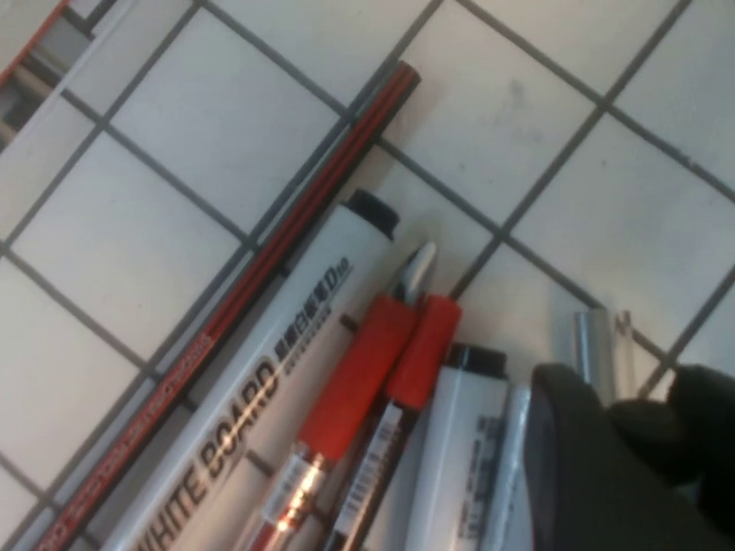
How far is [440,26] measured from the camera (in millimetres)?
177

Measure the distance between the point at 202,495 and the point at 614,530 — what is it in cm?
10.8

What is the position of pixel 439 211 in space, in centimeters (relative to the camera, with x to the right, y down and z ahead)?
(2.0, -1.8, 17.2)

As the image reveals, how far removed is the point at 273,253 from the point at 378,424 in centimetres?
4.8

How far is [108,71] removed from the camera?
183 millimetres

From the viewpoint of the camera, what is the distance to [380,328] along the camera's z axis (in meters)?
0.16

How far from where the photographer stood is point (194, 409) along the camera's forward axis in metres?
0.17

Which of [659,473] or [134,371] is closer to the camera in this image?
[659,473]

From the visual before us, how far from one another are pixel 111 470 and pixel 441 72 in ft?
0.41

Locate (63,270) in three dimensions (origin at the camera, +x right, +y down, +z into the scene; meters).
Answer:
(-0.075, -0.003, 0.178)

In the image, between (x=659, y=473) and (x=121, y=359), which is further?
(x=121, y=359)

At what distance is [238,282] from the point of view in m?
0.17

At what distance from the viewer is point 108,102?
18.2cm

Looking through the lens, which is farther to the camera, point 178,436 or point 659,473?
point 178,436

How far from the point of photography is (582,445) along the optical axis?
0.09 metres

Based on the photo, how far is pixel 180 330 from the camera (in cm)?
17.3

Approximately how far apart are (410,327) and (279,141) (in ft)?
0.19

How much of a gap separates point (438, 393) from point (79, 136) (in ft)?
0.37

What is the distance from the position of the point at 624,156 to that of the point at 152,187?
0.12m

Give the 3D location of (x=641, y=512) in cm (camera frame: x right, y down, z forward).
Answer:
(3.0, 2.5, 7.5)

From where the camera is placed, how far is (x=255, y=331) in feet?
0.53
